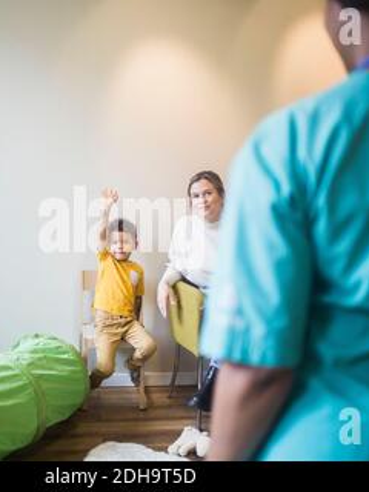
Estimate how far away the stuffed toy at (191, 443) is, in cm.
261.9
